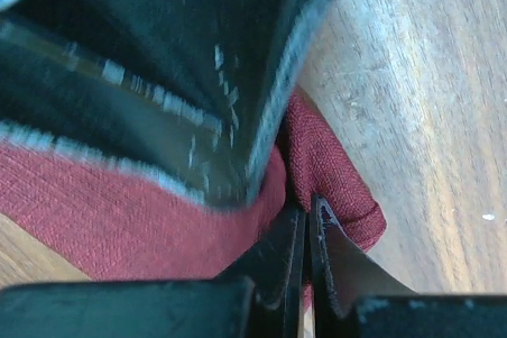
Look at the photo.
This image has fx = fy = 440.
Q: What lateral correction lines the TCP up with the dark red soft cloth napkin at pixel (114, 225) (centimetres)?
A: 6.7 centimetres to the left
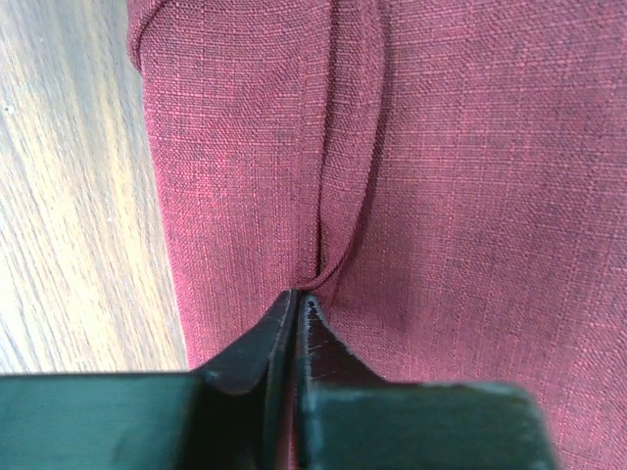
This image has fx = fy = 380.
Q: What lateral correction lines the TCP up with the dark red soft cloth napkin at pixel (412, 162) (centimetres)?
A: 3.9 centimetres to the right
